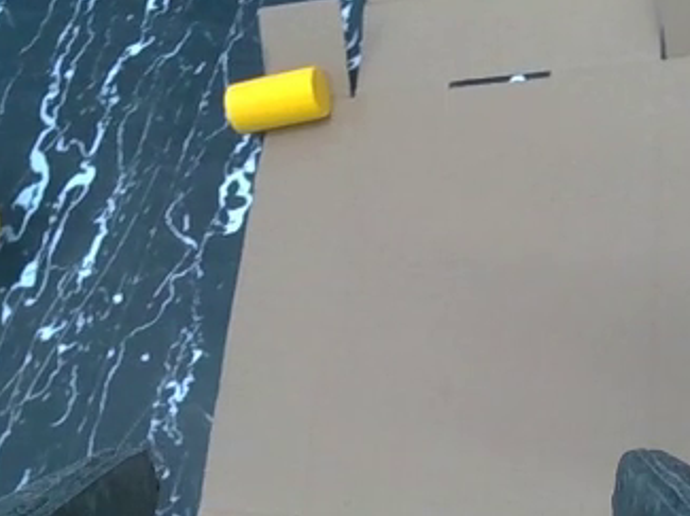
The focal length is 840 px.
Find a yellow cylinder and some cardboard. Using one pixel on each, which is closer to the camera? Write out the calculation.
Yellow cylinder: at (287, 98), depth: about 49.2 cm
Cardboard: at (599, 221), depth: about 43.6 cm
Comparison: 43.6 < 49.2
Closer to the camera: cardboard
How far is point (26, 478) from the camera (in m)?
0.515
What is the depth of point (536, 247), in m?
0.443
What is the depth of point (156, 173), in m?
0.547
